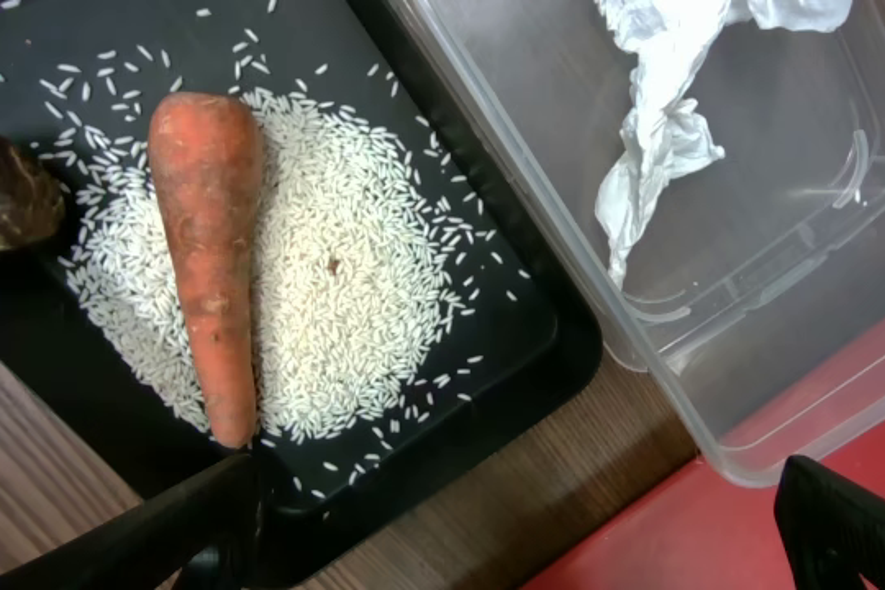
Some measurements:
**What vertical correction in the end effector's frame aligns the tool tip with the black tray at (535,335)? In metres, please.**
The TCP, moving up or down in the end effector's frame to center on the black tray at (535,335), needs to go 0.057 m down.

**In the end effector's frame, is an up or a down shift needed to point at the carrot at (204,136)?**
To aim directly at the carrot at (204,136), the end effector must shift, in its own frame, up.

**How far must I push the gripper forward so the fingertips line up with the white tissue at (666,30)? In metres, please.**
Looks like 0.157 m.

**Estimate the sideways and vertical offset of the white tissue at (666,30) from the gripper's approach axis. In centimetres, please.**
You'd move 5.5 cm to the right and 7.4 cm up.

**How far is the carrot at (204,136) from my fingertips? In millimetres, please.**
168 mm from the fingertips.

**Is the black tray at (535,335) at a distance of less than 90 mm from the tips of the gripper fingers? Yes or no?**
No

